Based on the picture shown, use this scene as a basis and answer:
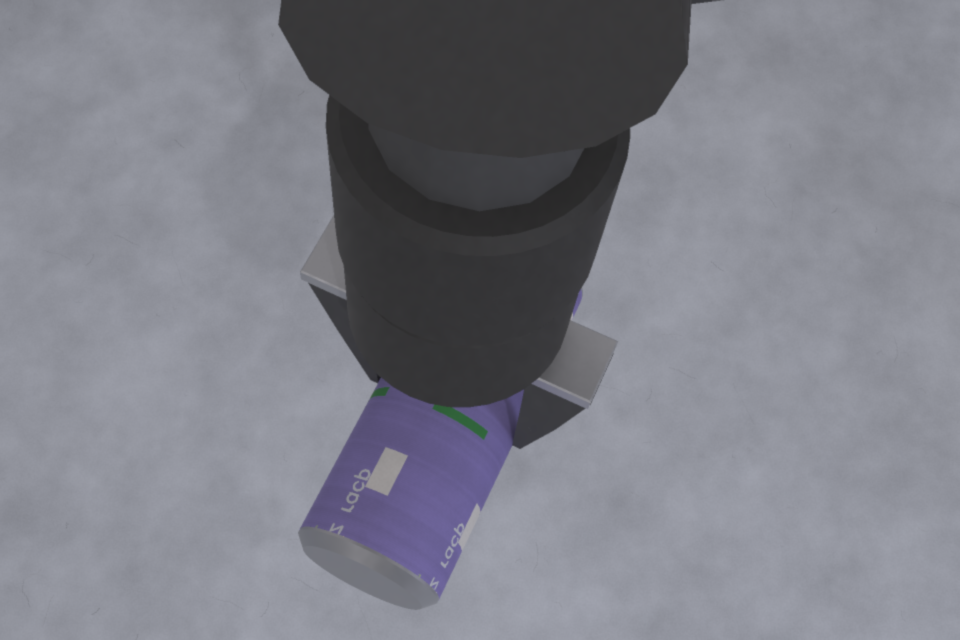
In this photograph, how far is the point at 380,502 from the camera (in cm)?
40.4

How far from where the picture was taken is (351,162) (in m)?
0.263

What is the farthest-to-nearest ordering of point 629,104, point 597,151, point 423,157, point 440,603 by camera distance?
point 440,603, point 597,151, point 423,157, point 629,104

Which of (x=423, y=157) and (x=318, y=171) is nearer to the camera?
(x=423, y=157)

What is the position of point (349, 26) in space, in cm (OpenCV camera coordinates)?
(-2.0, -4.5, 19.2)

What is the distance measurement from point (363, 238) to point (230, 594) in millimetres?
499

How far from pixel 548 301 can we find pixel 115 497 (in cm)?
52.9

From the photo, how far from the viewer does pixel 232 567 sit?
0.733 meters

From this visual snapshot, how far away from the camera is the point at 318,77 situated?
0.673 feet

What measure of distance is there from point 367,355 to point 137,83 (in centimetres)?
60.3

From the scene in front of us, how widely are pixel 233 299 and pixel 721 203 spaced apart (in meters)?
0.331

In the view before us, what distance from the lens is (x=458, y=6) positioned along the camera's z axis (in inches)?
7.26

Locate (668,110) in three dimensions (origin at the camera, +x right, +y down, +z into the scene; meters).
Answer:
(0.132, -0.147, 0.867)

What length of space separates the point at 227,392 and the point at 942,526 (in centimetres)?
44.3

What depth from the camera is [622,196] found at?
838 mm

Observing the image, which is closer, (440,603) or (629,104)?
(629,104)

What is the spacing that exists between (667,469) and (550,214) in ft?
1.698

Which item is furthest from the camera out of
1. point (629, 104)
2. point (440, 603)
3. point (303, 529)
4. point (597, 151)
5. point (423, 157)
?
point (440, 603)

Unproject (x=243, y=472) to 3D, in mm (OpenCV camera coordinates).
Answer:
(-145, 93, 758)

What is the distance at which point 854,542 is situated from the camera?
73.6 centimetres

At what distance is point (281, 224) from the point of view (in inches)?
32.75

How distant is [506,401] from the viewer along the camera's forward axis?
1.408 ft

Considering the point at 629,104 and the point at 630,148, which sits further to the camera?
the point at 630,148
